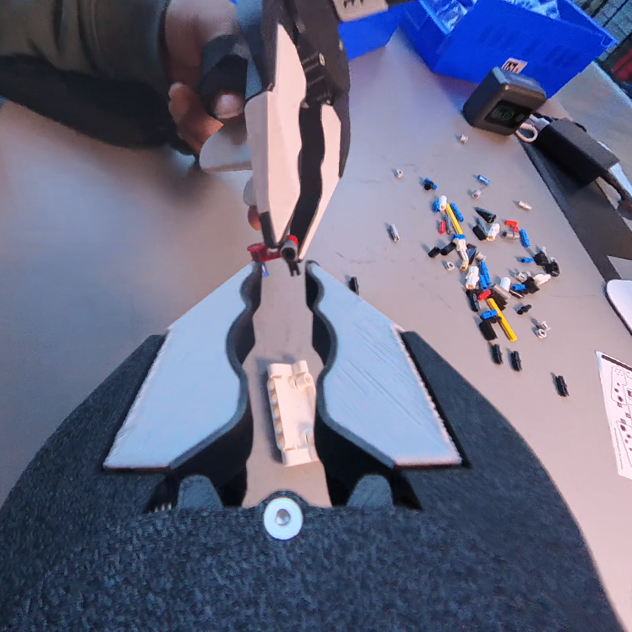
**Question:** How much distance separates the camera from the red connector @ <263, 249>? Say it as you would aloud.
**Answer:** One hundred fifty-three millimetres.

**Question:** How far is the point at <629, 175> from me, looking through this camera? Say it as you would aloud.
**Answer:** Two thousand five hundred ninety-one millimetres.

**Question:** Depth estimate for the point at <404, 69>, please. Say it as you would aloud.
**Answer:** Four hundred ninety-six millimetres.

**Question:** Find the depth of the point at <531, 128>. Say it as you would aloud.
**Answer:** Five hundred thirteen millimetres.

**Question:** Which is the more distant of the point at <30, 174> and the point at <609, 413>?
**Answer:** The point at <609, 413>.

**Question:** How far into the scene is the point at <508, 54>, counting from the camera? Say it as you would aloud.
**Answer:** Five hundred twenty-six millimetres.

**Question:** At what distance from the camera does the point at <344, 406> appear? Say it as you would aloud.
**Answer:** Seventy-six millimetres.

